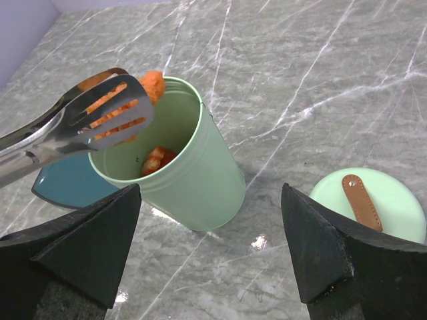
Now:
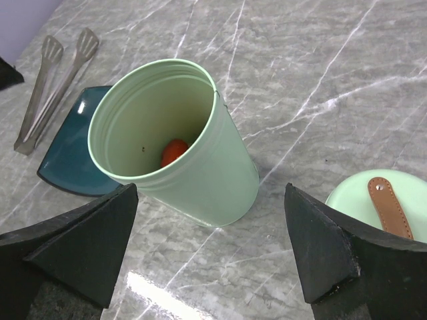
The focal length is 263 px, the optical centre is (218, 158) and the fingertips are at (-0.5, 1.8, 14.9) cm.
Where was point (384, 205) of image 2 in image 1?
[357, 199]
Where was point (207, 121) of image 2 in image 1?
[194, 129]
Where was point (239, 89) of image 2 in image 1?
[224, 102]
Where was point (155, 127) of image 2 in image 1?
[147, 138]
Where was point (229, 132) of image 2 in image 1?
[216, 139]
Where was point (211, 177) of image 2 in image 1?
[200, 180]
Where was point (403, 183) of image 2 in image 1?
[373, 178]
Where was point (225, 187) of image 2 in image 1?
[214, 190]
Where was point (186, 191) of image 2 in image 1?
[179, 192]
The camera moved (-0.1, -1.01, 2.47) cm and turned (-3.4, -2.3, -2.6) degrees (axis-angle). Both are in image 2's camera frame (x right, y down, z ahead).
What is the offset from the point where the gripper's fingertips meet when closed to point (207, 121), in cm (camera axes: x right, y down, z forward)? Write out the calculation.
Same point in image 1: (194, 129)
Lens distortion: small
Corrected for the turn = (194, 129) rotated by (3.4, 2.3, 2.6) degrees = (206, 112)
Disparity in y = 112 - 121 = -9 px, too small to triangulate
Estimated depth: about 27.6 cm
Right of the camera = (x - centre x) * depth / focal length = (207 - 218) * 27.6 / 263 = -1.2 cm
Down from the camera = (y - centre y) * depth / focal length = (121 - 158) * 27.6 / 263 = -3.9 cm
Offset = (right, down, depth) - fingertips = (-1.2, -3.9, 27.6) - (-0.5, 1.8, 14.9) = (-0.7, -5.7, 12.7) cm
Between the fingers? no
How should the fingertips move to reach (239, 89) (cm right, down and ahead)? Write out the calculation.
Same point in image 1: (224, 102)
Lens distortion: small
Corrected for the turn = (224, 102) rotated by (3.4, 2.3, 2.6) degrees = (238, 86)
Disparity in y = 86 - 89 = -3 px, too small to triangulate
Estimated depth: about 37.5 cm
Right of the camera = (x - centre x) * depth / focal length = (239 - 218) * 37.5 / 263 = 3.0 cm
Down from the camera = (y - centre y) * depth / focal length = (89 - 158) * 37.5 / 263 = -9.8 cm
Offset = (right, down, depth) - fingertips = (3.0, -9.8, 37.5) - (-0.5, 1.8, 14.9) = (3.5, -11.6, 22.6) cm
Between the fingers? no
